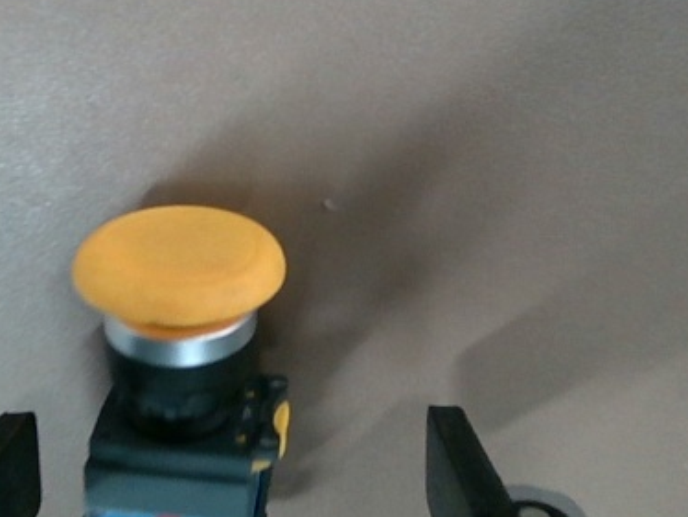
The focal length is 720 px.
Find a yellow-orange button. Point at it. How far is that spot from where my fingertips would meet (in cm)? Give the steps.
Where the fingertips would meet: pixel (235, 430), depth ≈ 16.4 cm
Yellow-orange button: pixel (173, 264), depth ≈ 12.5 cm
Ahead = object depth − fingertip depth = 12.5 − 16.4 = -3.9 cm
Right of the fingertips ≈ -0.8 cm
Down from the fingertips ≈ -4.4 cm
Straight-line distance = √(ahead² + right² + down²) = √((-3.9)² + (-0.8)² + (-4.4)²) = 5.9 cm
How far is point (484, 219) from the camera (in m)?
0.143
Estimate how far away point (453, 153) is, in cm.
14.0
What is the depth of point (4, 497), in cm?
13.4
